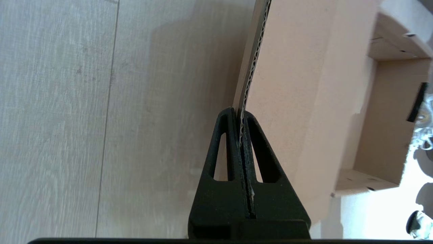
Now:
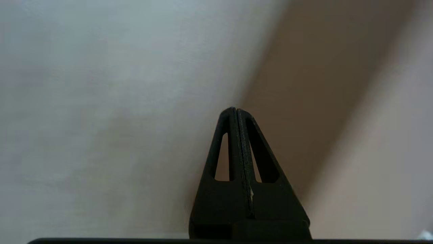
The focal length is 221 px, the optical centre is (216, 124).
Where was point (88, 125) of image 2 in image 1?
[179, 144]
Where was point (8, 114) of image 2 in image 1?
[146, 143]
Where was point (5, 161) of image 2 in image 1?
[144, 167]
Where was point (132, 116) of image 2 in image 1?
[198, 136]
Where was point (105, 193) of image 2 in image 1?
[187, 183]
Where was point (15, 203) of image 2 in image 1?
[146, 192]
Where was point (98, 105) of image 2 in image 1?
[183, 133]
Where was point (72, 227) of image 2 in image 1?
[171, 206]
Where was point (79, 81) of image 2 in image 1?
[175, 122]
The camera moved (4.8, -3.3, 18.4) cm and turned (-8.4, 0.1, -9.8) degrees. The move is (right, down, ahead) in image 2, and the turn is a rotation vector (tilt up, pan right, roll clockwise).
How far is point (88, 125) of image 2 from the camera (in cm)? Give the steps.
Match in image 1: (179, 144)
Lens distortion: small
Without the rotation = (179, 144) rotated by (8.4, -0.1, 9.8) degrees = (179, 105)
Parallax in x = 179 − 88 = 91 px
Pixels from centre = 179 − 216 = -37 px
Depth = (focal length × move right − pixels from centre × move ahead) / parallax = (221 × 4.8 − (-37) × 18.4) / 91 = (1060.8 − (-680.8)) / 91 = 1741.6 / 91 = 19.1 cm
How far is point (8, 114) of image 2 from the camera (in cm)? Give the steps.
Match in image 1: (146, 143)
Lens distortion: small
Without the rotation = (146, 143) rotated by (8.4, -0.1, 9.8) degrees = (146, 98)
Parallax in x = 146 − 8 = 138 px
Pixels from centre = 146 − 216 = -70 px
Depth = (focal length × move right − pixels from centre × move ahead) / parallax = (221 × 4.8 − (-70) × 18.4) / 138 = (1060.8 − (-1288)) / 138 = 2348.8 / 138 = 17.0 cm
